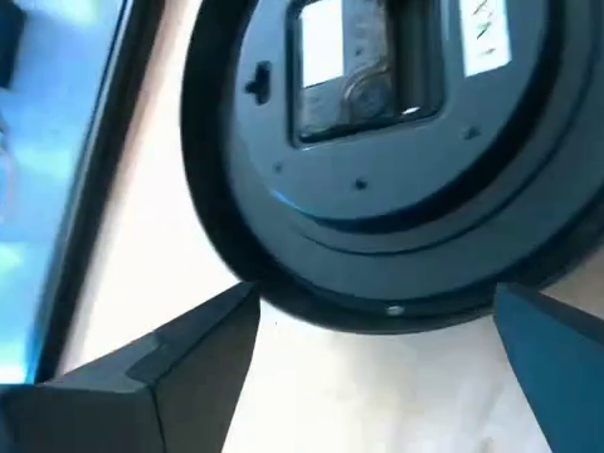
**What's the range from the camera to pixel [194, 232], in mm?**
Depth: 254 mm.

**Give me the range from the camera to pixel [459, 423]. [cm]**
15.1 cm.

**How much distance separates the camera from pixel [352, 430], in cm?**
Roughly 17.9 cm from the viewpoint.

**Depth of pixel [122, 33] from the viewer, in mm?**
The depth is 289 mm.

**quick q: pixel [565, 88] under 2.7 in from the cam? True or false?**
False.

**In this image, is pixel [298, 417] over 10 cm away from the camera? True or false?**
True.

